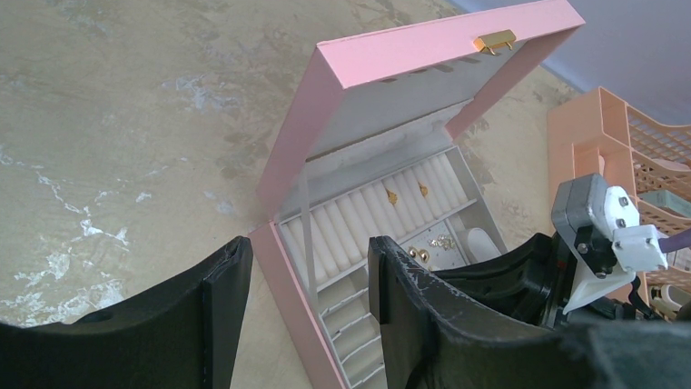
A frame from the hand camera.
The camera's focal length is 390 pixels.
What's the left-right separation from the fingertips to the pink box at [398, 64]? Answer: Right 3.9cm
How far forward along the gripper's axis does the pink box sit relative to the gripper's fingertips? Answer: About 8.9cm
